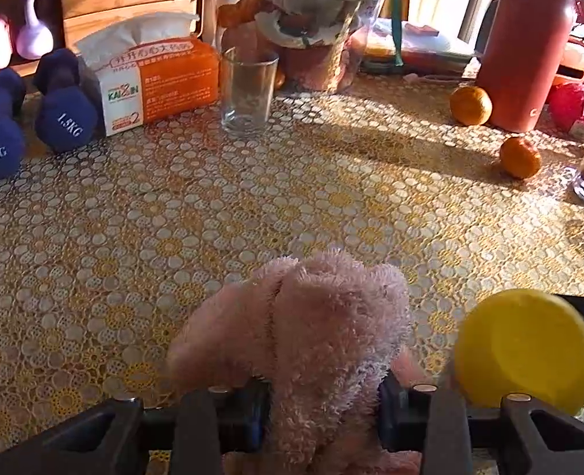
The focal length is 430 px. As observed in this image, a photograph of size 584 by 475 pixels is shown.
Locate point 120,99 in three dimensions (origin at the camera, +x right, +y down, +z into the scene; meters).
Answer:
(-0.166, -0.134, 0.378)

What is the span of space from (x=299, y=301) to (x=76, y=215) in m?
0.28

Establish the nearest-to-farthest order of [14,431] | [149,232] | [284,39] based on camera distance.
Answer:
[14,431]
[149,232]
[284,39]

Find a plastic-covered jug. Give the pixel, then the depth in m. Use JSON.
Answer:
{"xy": [319, 9], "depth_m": 0.435}

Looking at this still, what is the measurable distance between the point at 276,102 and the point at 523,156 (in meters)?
0.28

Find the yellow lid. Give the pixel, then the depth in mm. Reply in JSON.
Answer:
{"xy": [525, 349], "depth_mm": 138}

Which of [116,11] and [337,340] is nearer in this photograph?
[337,340]

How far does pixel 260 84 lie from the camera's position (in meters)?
0.39

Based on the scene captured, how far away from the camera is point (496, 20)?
460mm

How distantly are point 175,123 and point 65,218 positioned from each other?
165 millimetres

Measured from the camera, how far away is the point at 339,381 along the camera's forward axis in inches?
4.15

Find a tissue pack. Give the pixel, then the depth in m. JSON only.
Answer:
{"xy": [153, 77], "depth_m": 0.388}

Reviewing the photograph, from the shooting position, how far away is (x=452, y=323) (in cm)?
28.4

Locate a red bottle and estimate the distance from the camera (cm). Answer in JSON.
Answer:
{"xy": [533, 43], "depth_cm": 43.3}

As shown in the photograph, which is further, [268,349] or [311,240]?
[311,240]

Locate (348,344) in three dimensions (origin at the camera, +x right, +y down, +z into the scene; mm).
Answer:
(14, 28, 108)

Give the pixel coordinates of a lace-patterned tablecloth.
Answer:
[153,240]

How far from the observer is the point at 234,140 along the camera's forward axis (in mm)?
416

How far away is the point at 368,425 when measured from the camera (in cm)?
10.3

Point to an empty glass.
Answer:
(248, 90)

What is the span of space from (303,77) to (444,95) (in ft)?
0.71

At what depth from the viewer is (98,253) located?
29.6 centimetres

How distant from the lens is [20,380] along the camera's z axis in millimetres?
218
